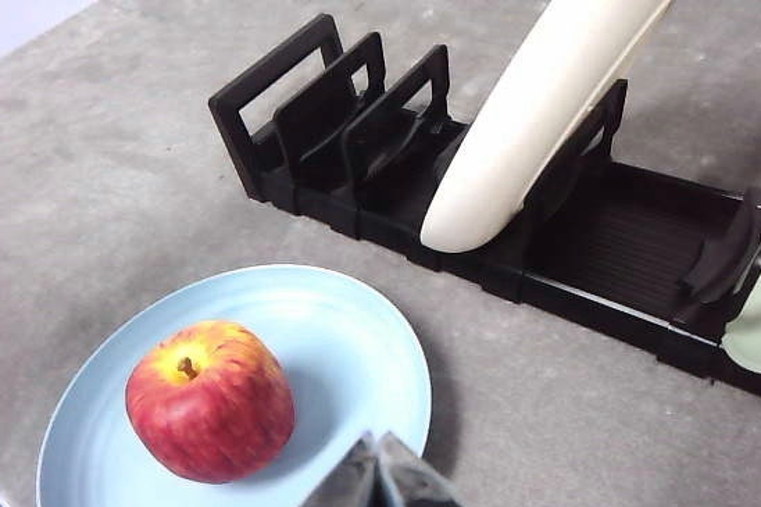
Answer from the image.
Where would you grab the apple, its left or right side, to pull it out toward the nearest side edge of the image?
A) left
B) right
A
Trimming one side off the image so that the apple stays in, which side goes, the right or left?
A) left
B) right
B
